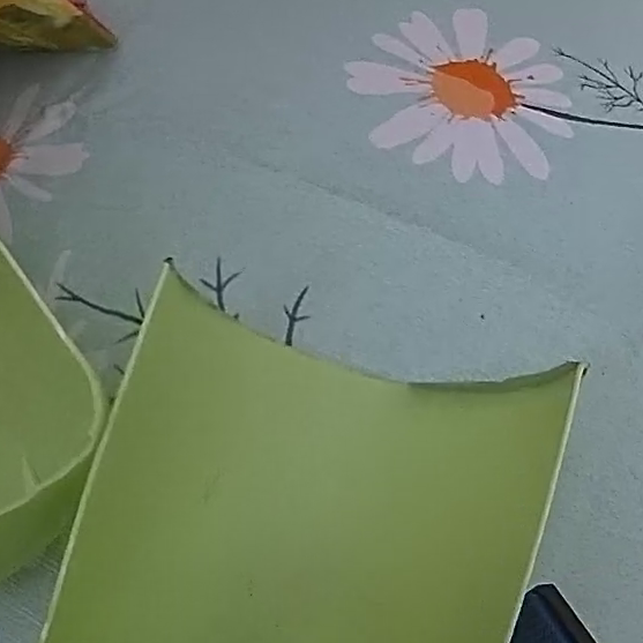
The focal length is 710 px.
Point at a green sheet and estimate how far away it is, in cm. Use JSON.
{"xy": [300, 556], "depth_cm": 11.9}
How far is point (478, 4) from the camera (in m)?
0.175
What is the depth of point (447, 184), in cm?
15.7
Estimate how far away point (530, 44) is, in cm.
16.8
